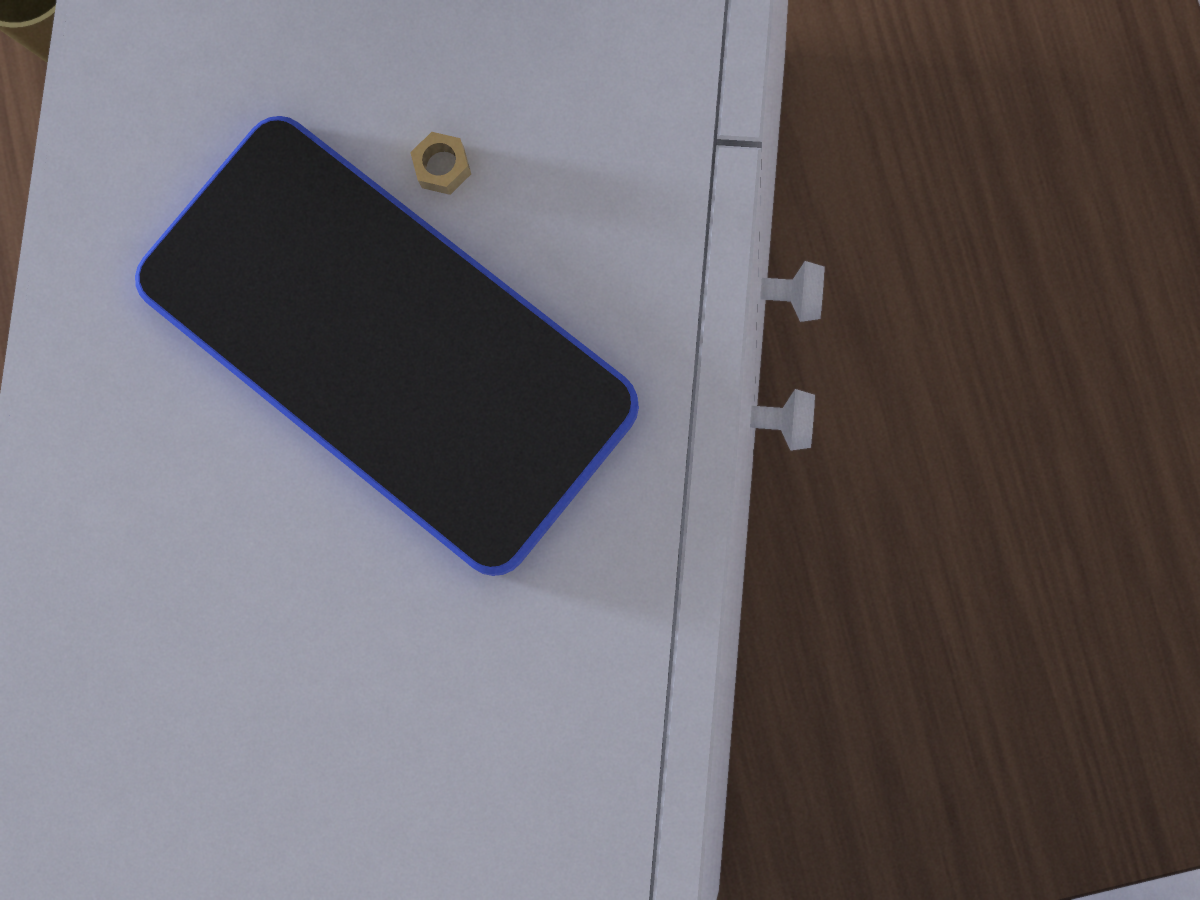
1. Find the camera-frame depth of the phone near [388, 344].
I'd say 594mm.
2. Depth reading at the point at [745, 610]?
I'd say 1169mm.
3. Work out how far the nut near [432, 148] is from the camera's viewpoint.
607mm, roughly.
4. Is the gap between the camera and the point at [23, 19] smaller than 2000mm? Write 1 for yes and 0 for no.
1
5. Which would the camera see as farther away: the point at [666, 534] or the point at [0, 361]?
The point at [0, 361], it's more distant.
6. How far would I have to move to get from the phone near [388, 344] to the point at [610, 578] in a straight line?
~98mm
